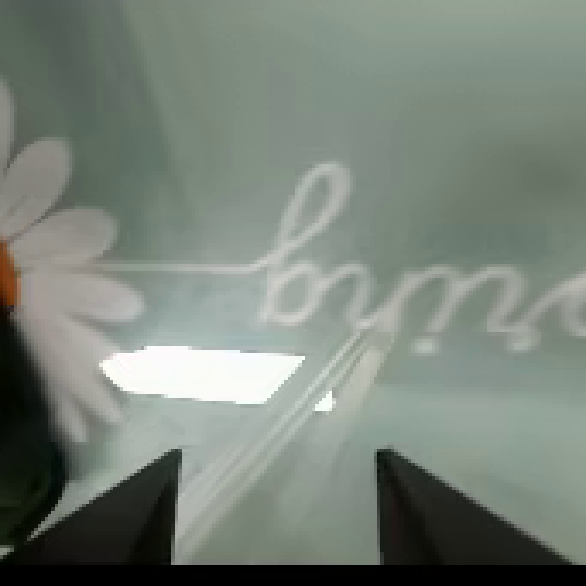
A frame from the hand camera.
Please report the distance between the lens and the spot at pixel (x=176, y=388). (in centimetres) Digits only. 22
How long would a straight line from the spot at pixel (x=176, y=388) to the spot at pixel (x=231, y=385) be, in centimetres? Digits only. 2
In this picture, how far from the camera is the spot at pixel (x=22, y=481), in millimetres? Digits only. 248
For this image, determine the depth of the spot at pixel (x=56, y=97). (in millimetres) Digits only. 185
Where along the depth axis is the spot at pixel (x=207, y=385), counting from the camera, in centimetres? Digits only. 21
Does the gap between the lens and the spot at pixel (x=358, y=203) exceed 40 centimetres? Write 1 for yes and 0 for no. 0
